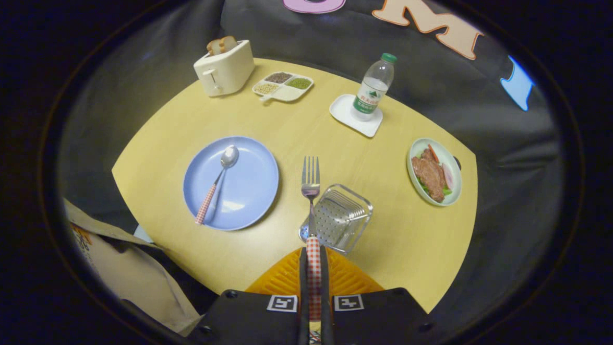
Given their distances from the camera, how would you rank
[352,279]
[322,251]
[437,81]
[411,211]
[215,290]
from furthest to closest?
[437,81]
[411,211]
[215,290]
[322,251]
[352,279]

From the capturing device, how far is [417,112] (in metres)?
0.49

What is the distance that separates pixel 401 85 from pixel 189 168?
0.71 m

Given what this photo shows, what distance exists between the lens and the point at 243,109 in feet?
1.42

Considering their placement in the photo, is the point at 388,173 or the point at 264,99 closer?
the point at 388,173

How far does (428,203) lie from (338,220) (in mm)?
242

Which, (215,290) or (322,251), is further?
(215,290)

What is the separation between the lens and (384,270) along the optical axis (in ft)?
0.89

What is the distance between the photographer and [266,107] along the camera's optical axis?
17.30 inches

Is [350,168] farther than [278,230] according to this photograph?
Yes

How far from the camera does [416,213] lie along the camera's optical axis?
1.078ft

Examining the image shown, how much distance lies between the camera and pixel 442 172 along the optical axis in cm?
34.5

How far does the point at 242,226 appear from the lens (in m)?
0.27

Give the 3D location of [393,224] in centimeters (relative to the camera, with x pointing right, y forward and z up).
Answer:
(18.6, 31.7, -12.5)

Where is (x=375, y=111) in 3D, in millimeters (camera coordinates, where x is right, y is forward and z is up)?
(203, 452, 213)

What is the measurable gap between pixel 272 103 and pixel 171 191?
381mm

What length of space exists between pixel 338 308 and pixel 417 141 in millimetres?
470

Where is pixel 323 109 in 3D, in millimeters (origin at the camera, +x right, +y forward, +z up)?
(44, 447, 201)

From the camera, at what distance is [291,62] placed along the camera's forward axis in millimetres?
616

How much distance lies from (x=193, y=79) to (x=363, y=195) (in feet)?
3.39

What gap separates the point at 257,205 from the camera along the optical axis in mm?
306

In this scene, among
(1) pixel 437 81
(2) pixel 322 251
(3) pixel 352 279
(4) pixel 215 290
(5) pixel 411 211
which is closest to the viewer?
(3) pixel 352 279

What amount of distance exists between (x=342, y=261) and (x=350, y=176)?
27.2 centimetres
